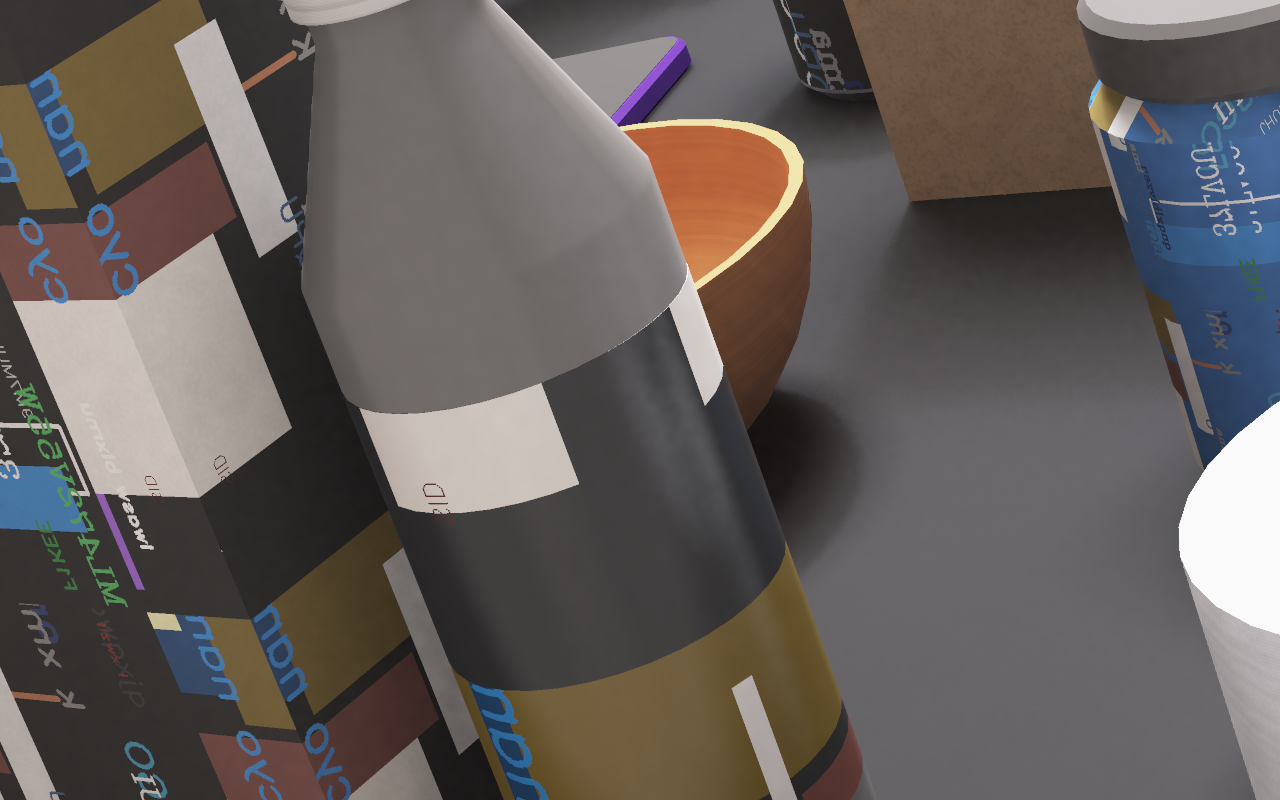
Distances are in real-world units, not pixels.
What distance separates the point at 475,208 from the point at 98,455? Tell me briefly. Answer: That's roughly 84 mm.
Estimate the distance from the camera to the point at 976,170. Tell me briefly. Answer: Maybe 871 mm.
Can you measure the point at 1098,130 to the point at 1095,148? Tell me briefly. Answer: My estimate is 183 mm.
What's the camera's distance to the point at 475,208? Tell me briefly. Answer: It's roughly 557 mm from the lens.
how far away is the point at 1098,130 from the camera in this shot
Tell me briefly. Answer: Close to 668 mm.
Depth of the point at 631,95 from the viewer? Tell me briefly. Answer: It's 1003 mm away.
